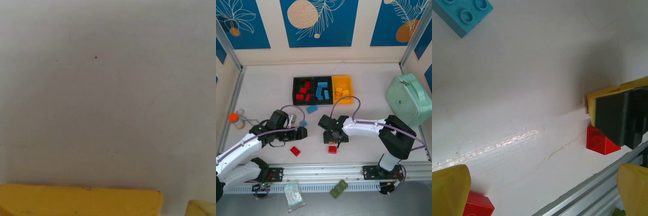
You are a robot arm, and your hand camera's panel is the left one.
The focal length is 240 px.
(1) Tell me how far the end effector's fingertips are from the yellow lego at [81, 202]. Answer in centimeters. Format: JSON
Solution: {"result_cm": 1.1}
